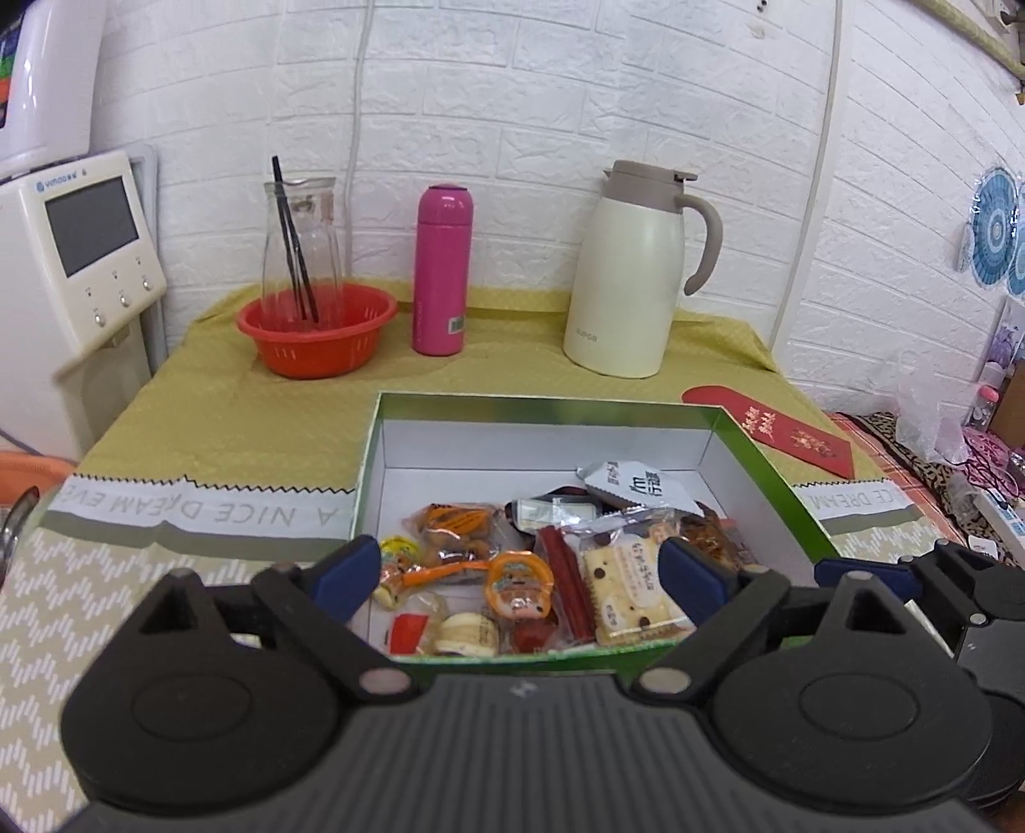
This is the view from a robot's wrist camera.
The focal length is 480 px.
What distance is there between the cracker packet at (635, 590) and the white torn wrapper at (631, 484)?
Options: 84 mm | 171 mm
84 mm
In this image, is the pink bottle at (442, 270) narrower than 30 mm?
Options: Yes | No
No
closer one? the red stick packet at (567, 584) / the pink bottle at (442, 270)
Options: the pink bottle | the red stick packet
the red stick packet
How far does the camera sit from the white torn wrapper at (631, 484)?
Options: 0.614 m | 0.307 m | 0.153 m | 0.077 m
0.307 m
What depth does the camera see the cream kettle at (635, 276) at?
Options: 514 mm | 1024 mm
514 mm
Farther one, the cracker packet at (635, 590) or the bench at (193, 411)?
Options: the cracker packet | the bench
the bench
